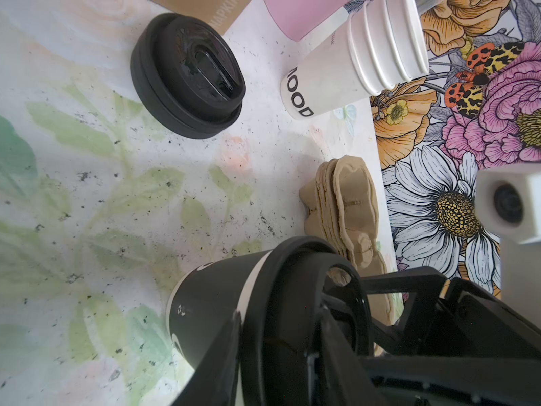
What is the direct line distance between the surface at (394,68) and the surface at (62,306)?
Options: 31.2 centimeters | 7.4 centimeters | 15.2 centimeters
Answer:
31.2 centimeters
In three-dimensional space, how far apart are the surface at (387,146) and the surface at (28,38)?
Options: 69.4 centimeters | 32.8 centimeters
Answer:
69.4 centimeters
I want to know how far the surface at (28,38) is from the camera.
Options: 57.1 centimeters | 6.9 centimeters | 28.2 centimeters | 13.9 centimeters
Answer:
13.9 centimeters
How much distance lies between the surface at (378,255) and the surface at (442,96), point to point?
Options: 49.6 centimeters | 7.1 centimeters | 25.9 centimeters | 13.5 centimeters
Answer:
49.6 centimeters
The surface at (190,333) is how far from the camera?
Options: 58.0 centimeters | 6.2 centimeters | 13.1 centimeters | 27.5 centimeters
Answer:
13.1 centimeters
